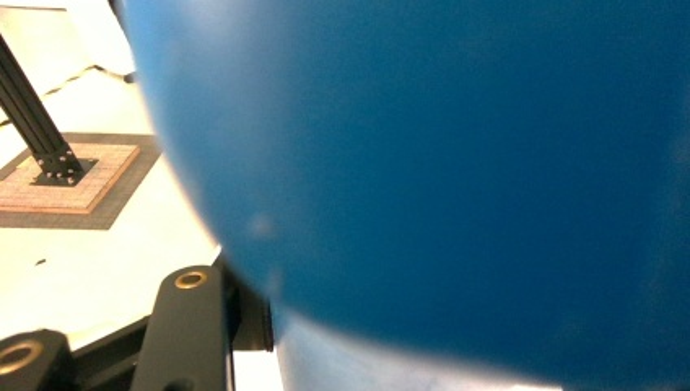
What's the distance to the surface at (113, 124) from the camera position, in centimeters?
126.5 cm
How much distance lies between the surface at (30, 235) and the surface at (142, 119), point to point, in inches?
21.1 in
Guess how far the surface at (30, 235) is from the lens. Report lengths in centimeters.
93.5 cm
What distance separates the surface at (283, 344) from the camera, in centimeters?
8.7 cm
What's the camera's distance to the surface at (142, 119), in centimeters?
129.6 cm
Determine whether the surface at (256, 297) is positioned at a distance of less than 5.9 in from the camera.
yes
